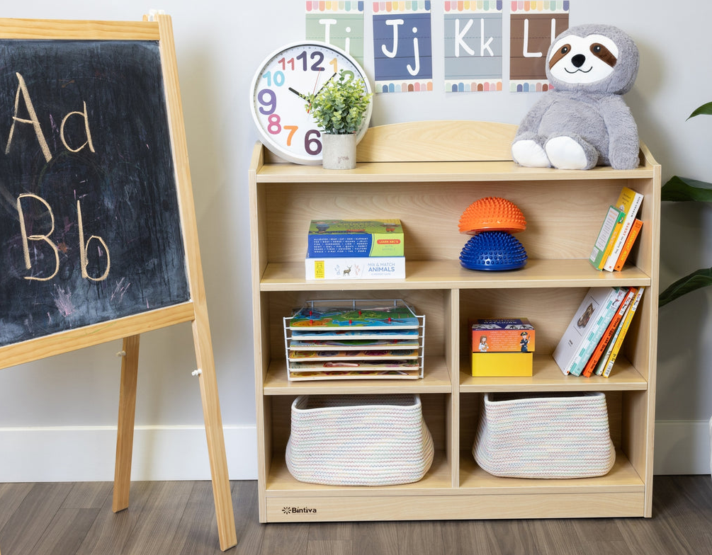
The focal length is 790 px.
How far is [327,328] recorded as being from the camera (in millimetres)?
2074

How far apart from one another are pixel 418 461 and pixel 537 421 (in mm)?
329

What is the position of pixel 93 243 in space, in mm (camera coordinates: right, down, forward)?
(-578, -77, 1773)

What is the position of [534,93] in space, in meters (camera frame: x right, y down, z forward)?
(0.50, -0.51, 2.15)

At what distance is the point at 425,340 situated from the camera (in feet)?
7.58

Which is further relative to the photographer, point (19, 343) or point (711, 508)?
point (711, 508)

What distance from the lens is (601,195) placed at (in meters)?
2.18

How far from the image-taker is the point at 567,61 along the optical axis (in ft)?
6.65

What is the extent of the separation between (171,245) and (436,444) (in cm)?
98

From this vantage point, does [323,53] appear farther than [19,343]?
Yes

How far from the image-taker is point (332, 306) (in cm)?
226

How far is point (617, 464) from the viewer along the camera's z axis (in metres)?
2.19

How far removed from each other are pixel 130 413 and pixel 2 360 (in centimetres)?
60

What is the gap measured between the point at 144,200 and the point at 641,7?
4.63ft

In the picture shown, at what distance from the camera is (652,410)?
6.64 ft

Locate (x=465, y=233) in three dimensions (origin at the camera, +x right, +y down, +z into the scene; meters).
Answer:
(0.31, -0.12, 2.20)

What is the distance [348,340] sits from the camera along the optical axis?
212cm

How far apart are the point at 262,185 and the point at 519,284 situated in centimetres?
73

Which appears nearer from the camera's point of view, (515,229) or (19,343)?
(19,343)

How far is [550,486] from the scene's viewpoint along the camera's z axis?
208 centimetres

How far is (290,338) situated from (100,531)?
0.71 metres
